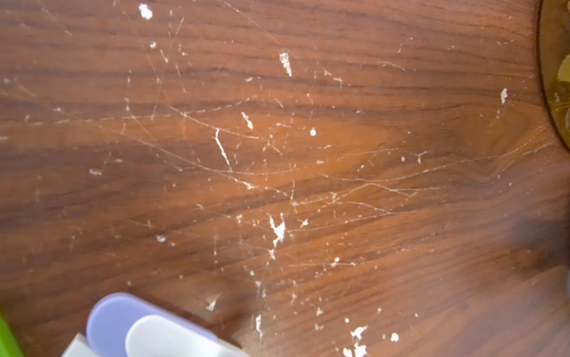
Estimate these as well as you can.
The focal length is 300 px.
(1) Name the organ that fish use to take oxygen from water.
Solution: Gills
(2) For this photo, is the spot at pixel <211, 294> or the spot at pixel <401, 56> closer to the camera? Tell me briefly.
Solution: It's the spot at pixel <211, 294>.
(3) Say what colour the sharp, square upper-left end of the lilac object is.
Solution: That end is lilac, but rounded, not square.
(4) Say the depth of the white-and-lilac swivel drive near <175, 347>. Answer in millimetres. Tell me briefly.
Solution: Its depth is about 92 mm.
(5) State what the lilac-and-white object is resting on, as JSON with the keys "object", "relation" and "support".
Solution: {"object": "lilac-and-white object", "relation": "on", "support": "scratched brown wood-grain surface"}
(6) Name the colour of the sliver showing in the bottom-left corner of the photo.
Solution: Bright green
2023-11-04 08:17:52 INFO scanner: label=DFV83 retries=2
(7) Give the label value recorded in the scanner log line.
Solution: The recorded label is DFV83.
